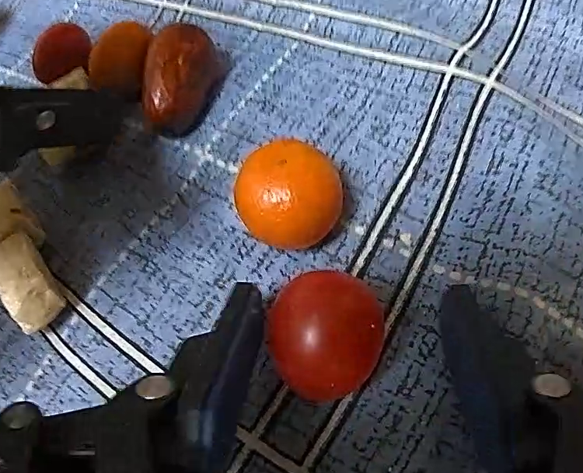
dist the point at (520,213) to the point at (156,203)?
Options: 20 cm | 12 cm | 34 cm

12 cm

For the log: distance between the point at (15,5) and the point at (249,211)?
Options: 28 cm | 11 cm | 6 cm | 17 cm

28 cm

Distance of the point at (520,213) from the lens?
Options: 4 cm | 7 cm | 2 cm | 13 cm

13 cm

